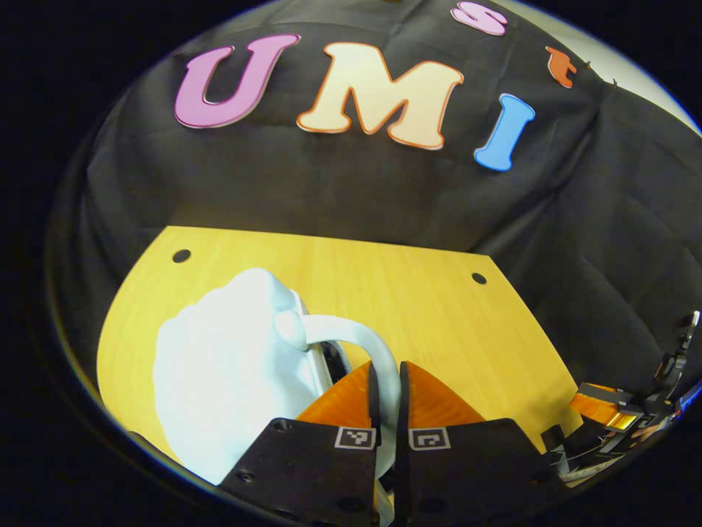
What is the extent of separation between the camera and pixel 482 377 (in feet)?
1.158

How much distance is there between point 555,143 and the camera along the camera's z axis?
1.406 ft

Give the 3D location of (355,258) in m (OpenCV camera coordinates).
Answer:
(0.010, -0.016, 0.612)

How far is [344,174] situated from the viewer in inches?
21.47

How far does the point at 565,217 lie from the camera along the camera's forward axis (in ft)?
2.083

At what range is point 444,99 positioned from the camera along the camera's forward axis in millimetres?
378

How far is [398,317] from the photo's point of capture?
465mm

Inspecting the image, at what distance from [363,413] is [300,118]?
571 mm

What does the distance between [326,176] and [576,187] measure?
92.6 cm

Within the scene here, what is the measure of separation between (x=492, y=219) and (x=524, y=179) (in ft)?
0.644

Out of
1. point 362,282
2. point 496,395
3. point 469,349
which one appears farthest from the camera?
point 362,282

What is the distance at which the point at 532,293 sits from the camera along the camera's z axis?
0.825 metres

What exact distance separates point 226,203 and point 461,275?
715 millimetres

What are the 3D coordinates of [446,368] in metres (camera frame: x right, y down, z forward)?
(0.170, 0.225, 0.369)

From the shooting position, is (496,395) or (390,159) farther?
(390,159)

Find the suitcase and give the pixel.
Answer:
(226,380)

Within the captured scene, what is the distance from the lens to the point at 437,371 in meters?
0.363

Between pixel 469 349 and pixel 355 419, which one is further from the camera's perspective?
pixel 469 349
